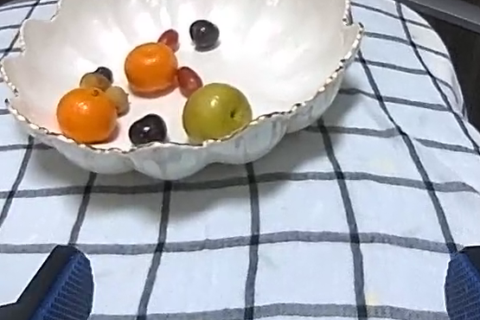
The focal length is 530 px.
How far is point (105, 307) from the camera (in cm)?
28.6
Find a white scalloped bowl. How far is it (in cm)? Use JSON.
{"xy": [287, 35], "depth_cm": 48.2}
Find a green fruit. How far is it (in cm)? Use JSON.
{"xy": [215, 109], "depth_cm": 35.8}
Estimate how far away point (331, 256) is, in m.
0.310
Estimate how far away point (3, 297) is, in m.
0.287
